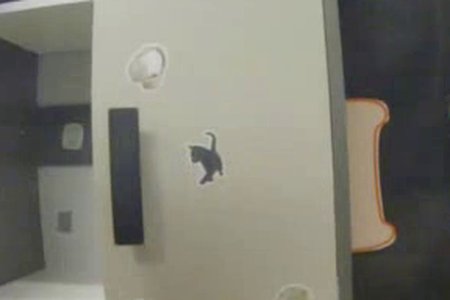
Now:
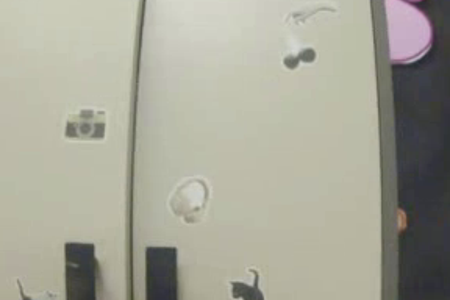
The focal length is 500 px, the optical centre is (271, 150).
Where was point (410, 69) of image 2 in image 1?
out of view
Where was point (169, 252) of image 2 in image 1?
[130, 113]
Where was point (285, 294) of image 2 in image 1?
[238, 155]
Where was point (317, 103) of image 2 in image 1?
out of view
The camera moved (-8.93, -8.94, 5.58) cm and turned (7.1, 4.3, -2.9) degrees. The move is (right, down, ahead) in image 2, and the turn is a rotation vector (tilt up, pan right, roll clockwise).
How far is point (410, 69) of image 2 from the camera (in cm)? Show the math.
In image 1: out of view, so can't triangulate
Depth ≈ 91.3 cm
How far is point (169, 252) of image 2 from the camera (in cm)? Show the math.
In image 1: (130, 113)
Lens distortion: too large to triangulate
Depth ≈ 44.0 cm
